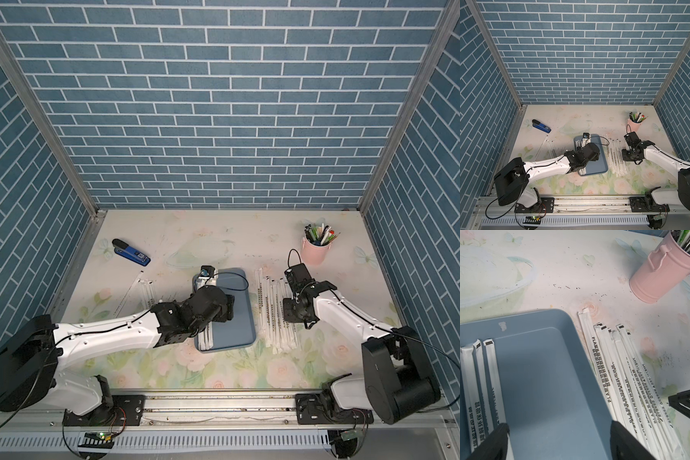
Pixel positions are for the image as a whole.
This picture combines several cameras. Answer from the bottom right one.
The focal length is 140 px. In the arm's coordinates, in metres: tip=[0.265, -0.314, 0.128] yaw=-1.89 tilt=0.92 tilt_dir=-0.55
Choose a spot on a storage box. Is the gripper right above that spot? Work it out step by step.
Storage box: pixel (547, 380)
Going straight down, the gripper lands at: (536, 417)
Error right in the picture ≈ 0.015 m
Error up in the picture ≈ 0.048 m
Picture right, in the arm's axes = (cos(yaw), sin(yaw)) = (cos(-1.89), sin(-1.89)) = (-0.314, -0.949)
Picture up, in the arm's axes = (-sin(yaw), cos(yaw)) = (0.949, -0.314)
Move = error right × picture right + error up × picture up = 0.015 × (-0.314, -0.949) + 0.048 × (0.949, -0.314) = (0.041, -0.029) m
New position = tip + move = (0.265, -0.314) + (0.041, -0.029) = (0.306, -0.343) m
Distance to move = √(0.041² + (-0.029)²) = 0.050 m
Lined up (within 0.02 m)? 0.050 ≥ 0.02, so no
